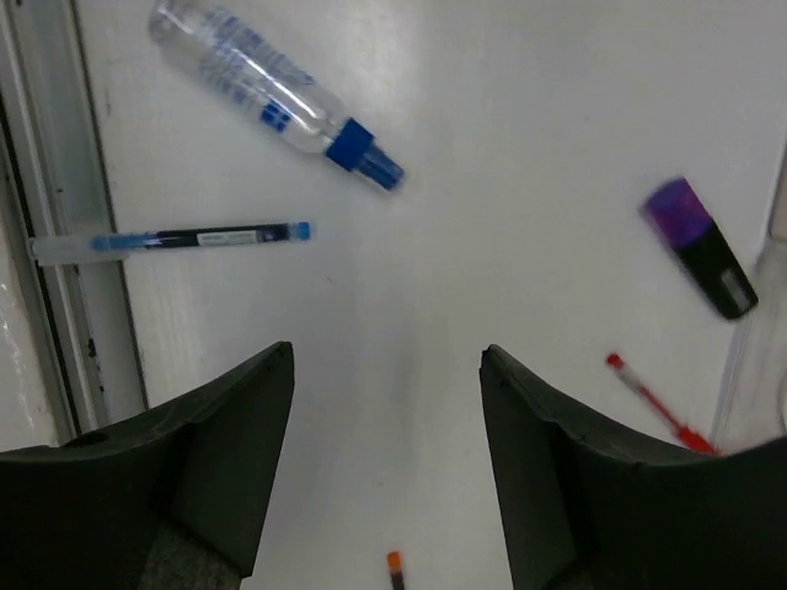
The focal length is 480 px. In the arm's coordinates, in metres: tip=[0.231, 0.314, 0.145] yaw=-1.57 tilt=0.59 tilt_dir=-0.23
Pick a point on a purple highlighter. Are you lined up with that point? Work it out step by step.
Purple highlighter: at (690, 230)
Where the gripper would land: (361, 259)
Gap right in the image ~ 0.188 m
Gap up in the image ~ 0.014 m
Image right, in the arm's axes = (cos(yaw), sin(yaw)) = (cos(-1.57), sin(-1.57)) = (0.001, -1.000)
Image up, in the arm's axes = (-sin(yaw), cos(yaw)) = (1.000, 0.001)
Move = gap right * image right + gap up * image up = 0.188 * (0.001, -1.000) + 0.014 * (1.000, 0.001) = (0.014, -0.188) m
Goal = tip + move = (0.231, 0.314) + (0.014, -0.188) = (0.245, 0.126) m
Length of the move = sqrt(0.014**2 + (-0.188)**2) = 0.189 m
Lined up (within 0.02 m)? 0.189 >= 0.02, so no
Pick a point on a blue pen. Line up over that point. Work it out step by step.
Blue pen: at (113, 246)
Where the gripper would land: (361, 259)
Gap right in the image ~ -0.128 m
Gap up in the image ~ 0.012 m
Image right, in the arm's axes = (cos(yaw), sin(yaw)) = (cos(-1.57), sin(-1.57)) = (0.001, -1.000)
Image up, in the arm's axes = (-sin(yaw), cos(yaw)) = (1.000, 0.001)
Move = gap right * image right + gap up * image up = -0.128 * (0.001, -1.000) + 0.012 * (1.000, 0.001) = (0.012, 0.128) m
Goal = tip + move = (0.231, 0.314) + (0.012, 0.128) = (0.243, 0.442) m
Length of the move = sqrt(0.012**2 + 0.128**2) = 0.129 m
Already lined up (within 0.02 m)? 0.129 >= 0.02, so no
